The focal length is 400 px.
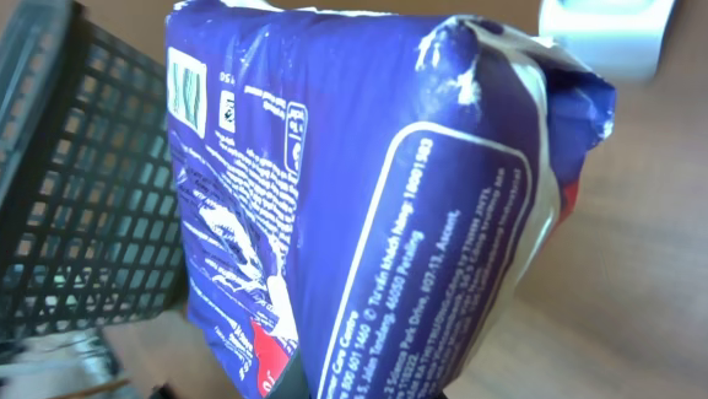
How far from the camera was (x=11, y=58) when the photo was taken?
1.882ft

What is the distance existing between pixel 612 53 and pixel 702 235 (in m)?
0.151

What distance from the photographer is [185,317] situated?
24.36 inches

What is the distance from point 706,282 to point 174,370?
646mm

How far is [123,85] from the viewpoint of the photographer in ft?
1.466

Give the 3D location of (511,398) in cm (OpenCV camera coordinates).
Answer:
(13.0, 16.5, 32.9)

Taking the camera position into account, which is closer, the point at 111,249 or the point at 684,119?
the point at 684,119

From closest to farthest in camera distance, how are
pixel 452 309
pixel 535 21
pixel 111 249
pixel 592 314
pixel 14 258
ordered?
1. pixel 452 309
2. pixel 592 314
3. pixel 535 21
4. pixel 14 258
5. pixel 111 249

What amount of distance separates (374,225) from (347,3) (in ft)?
1.866

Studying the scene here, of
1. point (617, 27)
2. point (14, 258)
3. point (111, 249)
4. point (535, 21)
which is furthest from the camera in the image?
point (111, 249)

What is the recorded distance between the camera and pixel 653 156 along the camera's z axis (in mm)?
306

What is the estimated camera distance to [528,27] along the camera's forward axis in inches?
15.33

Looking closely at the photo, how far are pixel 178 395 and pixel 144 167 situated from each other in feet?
1.123

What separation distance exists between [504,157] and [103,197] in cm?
52.1

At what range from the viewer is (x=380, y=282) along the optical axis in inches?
2.42

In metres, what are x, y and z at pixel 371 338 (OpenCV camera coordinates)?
(0.003, 0.022, 0.063)

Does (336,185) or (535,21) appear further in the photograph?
(535,21)

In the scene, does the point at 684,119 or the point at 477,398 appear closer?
the point at 684,119

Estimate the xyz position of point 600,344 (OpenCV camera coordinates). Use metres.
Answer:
(0.187, 0.110, 0.301)

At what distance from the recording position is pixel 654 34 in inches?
10.94

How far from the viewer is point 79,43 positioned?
0.393 m

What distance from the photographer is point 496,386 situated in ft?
1.107

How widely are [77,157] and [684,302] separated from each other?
0.570m
